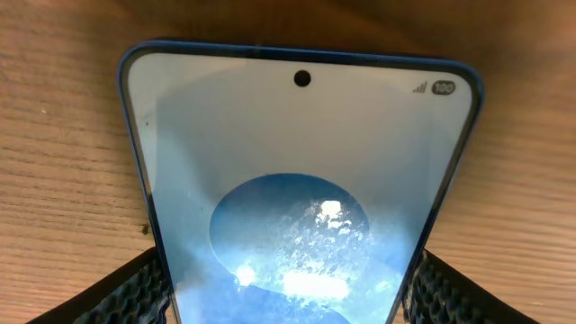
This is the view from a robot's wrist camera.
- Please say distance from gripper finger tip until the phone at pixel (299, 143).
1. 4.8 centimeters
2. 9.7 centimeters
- 1
